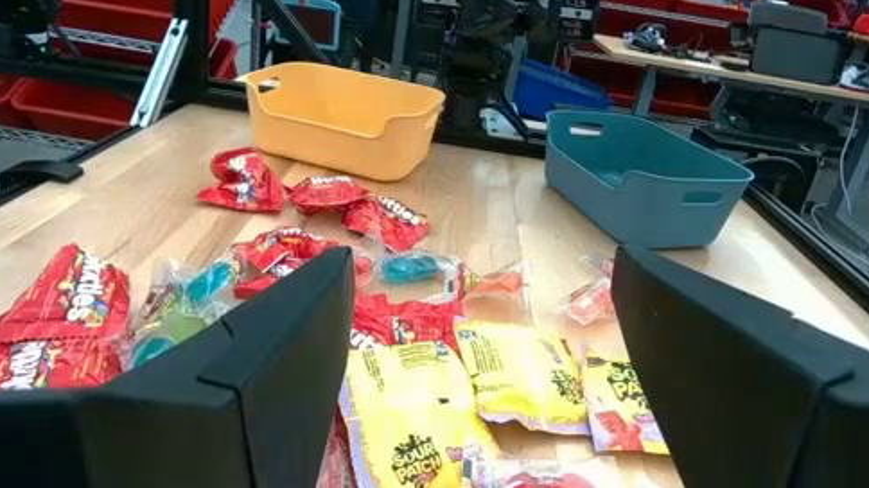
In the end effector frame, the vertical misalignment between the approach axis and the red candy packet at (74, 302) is 0.132 meters down.
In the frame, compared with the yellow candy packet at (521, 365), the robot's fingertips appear higher.
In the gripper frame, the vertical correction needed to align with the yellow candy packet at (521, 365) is 0.172 meters down.
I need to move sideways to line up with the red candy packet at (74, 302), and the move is 0.214 meters left.
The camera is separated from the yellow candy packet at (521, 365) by 0.341 meters.
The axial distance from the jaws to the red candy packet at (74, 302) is 0.187 meters.
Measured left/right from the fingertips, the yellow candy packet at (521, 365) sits 0.044 meters right.
